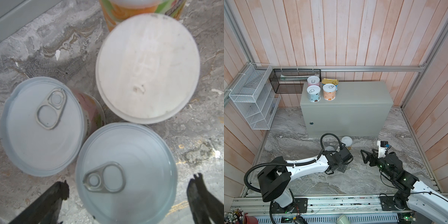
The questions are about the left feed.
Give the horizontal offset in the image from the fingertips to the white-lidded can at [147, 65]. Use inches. right 0.6 in
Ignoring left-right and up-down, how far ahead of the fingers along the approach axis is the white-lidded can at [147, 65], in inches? 0.8 in
